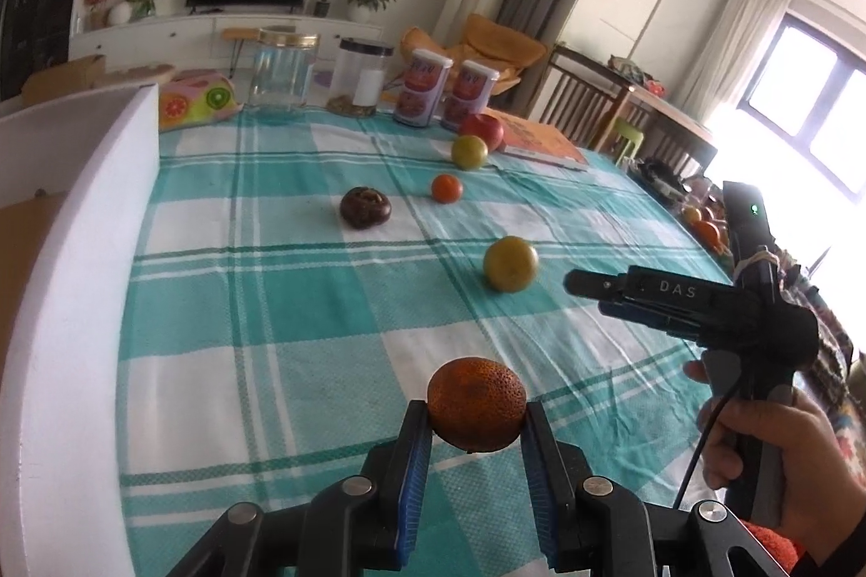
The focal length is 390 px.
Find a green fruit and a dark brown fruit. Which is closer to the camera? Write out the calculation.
Green fruit: at (469, 151), depth ~ 47.0 cm
Dark brown fruit: at (364, 208), depth ~ 31.8 cm
Comparison: 31.8 < 47.0
Answer: dark brown fruit
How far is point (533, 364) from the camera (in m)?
0.295
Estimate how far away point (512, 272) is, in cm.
32.5
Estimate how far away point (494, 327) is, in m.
0.306
